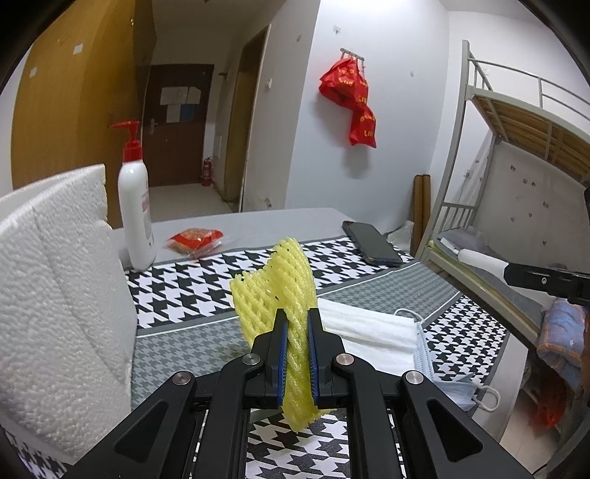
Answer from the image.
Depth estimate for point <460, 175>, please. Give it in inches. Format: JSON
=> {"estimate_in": 66.2}
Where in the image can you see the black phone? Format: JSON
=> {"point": [370, 245]}
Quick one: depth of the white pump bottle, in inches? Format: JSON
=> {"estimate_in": 8.9}
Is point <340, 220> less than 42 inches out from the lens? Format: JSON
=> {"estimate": true}
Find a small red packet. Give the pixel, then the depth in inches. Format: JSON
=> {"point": [195, 239], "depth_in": 12.5}
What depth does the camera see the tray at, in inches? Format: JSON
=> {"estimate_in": null}
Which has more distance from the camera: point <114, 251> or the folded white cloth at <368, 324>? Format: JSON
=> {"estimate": "folded white cloth at <368, 324>"}
